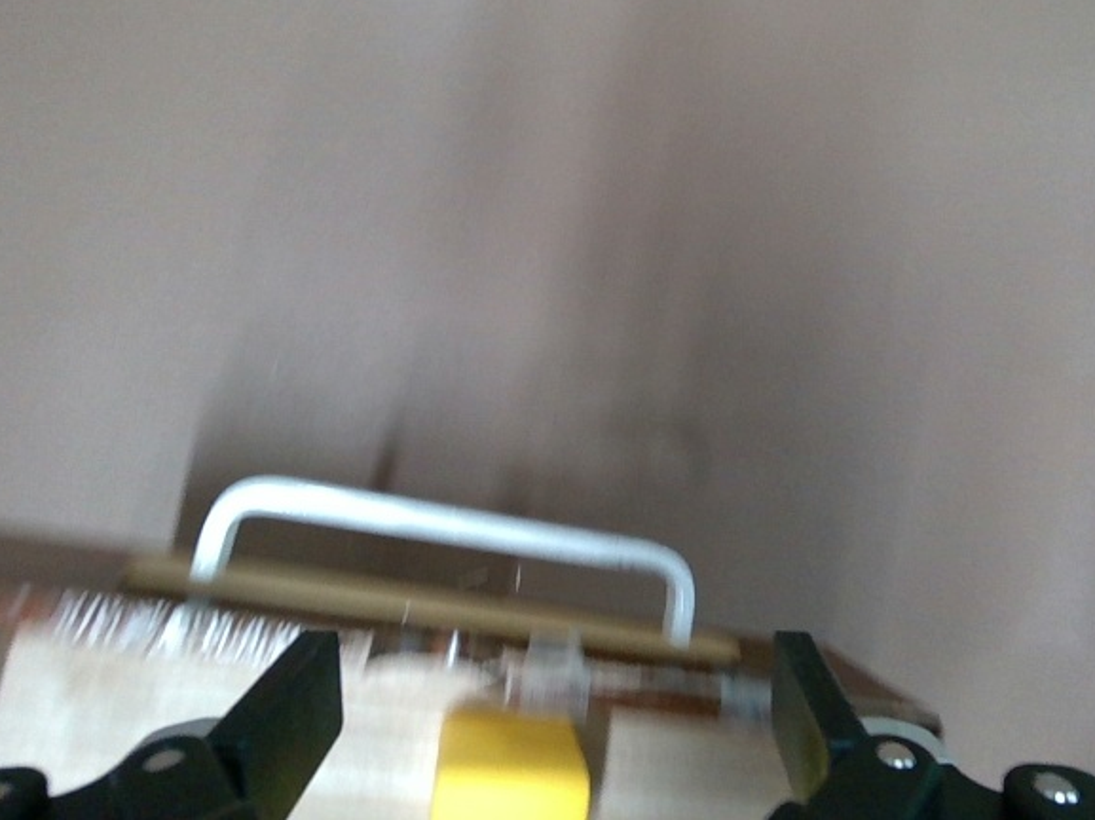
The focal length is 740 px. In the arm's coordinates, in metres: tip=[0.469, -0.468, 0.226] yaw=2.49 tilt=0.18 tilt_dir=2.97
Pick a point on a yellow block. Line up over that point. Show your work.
Yellow block: pixel (507, 764)
Spot straight below the gripper: (515, 487)
Gap right in the picture ~ -0.010 m
Gap up in the picture ~ -0.068 m
Picture right, in the arm's axes = (cos(yaw), sin(yaw)) = (cos(2.49), sin(2.49)) = (-0.795, 0.606)
Picture up, in the arm's axes = (-sin(yaw), cos(yaw)) = (-0.606, -0.795)
Move = gap right * picture right + gap up * picture up = -0.010 * (-0.795, 0.606) + (-0.068) * (-0.606, -0.795) = (0.049, 0.048) m
Target = tip + move = (0.469, -0.468) + (0.049, 0.048) = (0.518, -0.420) m
Distance to move = sqrt(0.049**2 + 0.048**2) = 0.069 m
Lined up already (within 0.02 m)? 0.069 >= 0.02, so no
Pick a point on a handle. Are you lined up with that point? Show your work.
Handle: pixel (211, 555)
Spot straight below the gripper: (515, 487)
Gap right in the picture ~ -0.120 m
Gap up in the picture ~ -0.006 m
Picture right, in the arm's axes = (cos(yaw), sin(yaw)) = (cos(2.49), sin(2.49)) = (-0.795, 0.606)
Picture up, in the arm's axes = (-sin(yaw), cos(yaw)) = (-0.606, -0.795)
Move = gap right * picture right + gap up * picture up = -0.120 * (-0.795, 0.606) + (-0.006) * (-0.606, -0.795) = (0.099, -0.068) m
Target = tip + move = (0.469, -0.468) + (0.099, -0.068) = (0.568, -0.536) m
Distance to move = sqrt(0.099**2 + (-0.068)**2) = 0.120 m
Lined up (within 0.02 m)? 0.120 >= 0.02, so no
